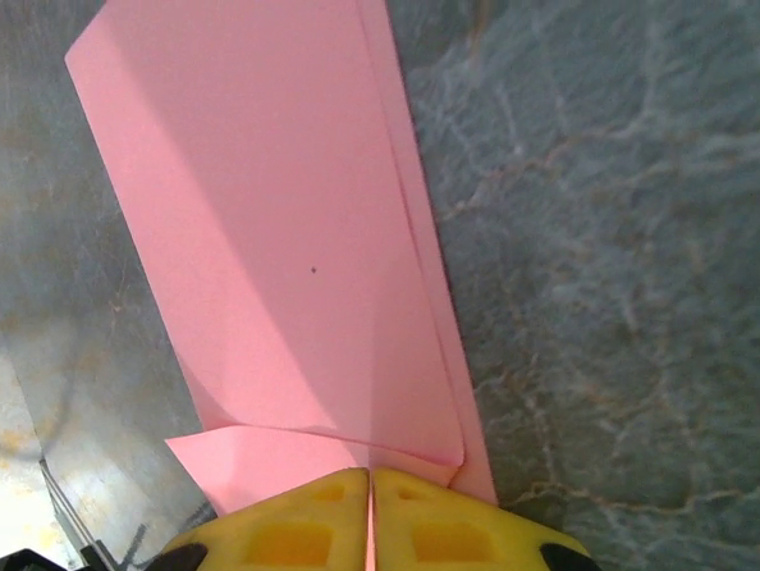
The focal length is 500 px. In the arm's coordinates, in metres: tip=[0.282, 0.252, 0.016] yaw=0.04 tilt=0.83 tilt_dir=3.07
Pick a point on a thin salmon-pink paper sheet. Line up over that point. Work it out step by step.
Thin salmon-pink paper sheet: pixel (248, 120)
Spot straight below the gripper: (380, 487)
Error right in the image ≈ -0.034 m
Error up in the image ≈ 0.064 m
Image right, in the arm's axes = (cos(yaw), sin(yaw)) = (cos(0.04), sin(0.04)) = (0.999, 0.040)
Image up, in the arm's axes = (-sin(yaw), cos(yaw)) = (-0.040, 0.999)
Move = error right * image right + error up * image up = -0.034 * (0.999, 0.040) + 0.064 * (-0.040, 0.999) = (-0.037, 0.063) m
Goal = tip + move = (0.282, 0.252) + (-0.037, 0.063) = (0.245, 0.315) m
Distance to move = sqrt((-0.037)^2 + 0.063^2) = 0.073 m
Lined up before the move (within 0.02 m)? 0.073 >= 0.02, so no
